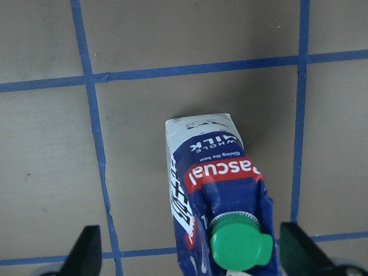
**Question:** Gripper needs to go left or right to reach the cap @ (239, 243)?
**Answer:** right

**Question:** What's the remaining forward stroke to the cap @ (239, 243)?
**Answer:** about 5 mm

